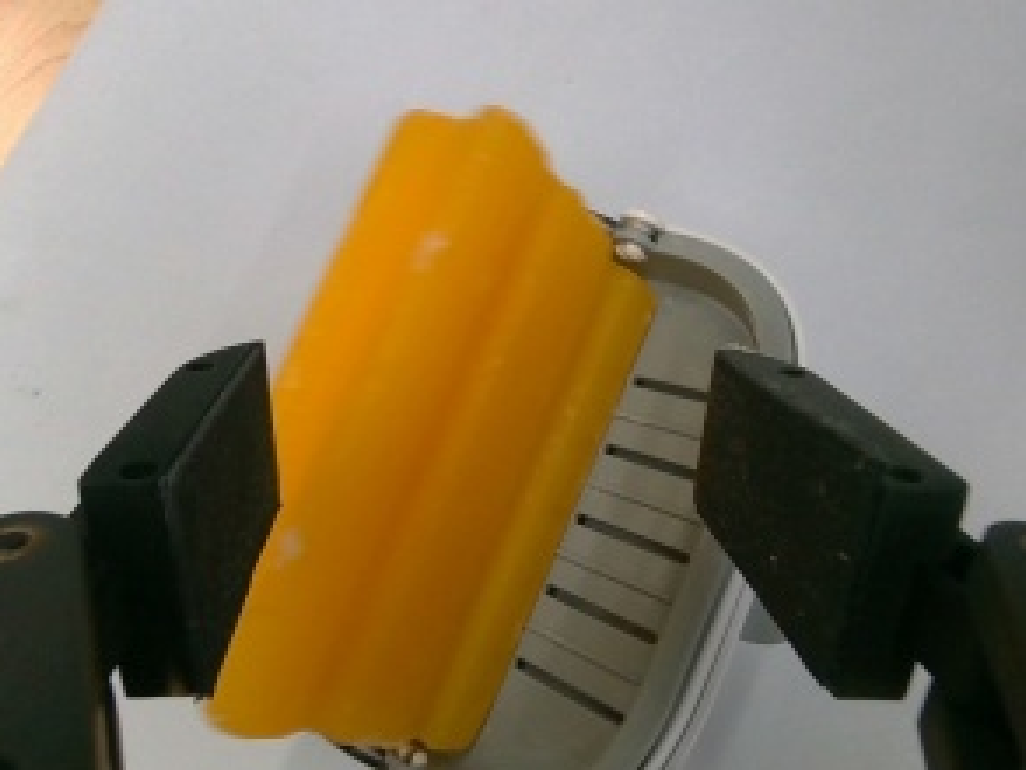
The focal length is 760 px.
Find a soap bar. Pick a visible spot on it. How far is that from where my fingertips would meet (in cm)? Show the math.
Where the fingertips would meet: at (471, 387), depth ≈ 10.8 cm
Soap bar: at (477, 320), depth ≈ 14.8 cm
Forward = object depth - fingertip depth = 14.8 - 10.8 = 4.0 cm
Right of the fingertips ≈ 0.3 cm
Down from the fingertips ≈ -1.5 cm
Distance = sqrt(forward^2 + right^2 + down^2) = sqrt(4.0^2 + 0.3^2 + (-1.5)^2) = 4.3 cm
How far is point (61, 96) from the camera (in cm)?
25.3
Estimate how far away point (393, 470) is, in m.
0.145
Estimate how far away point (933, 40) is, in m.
0.213
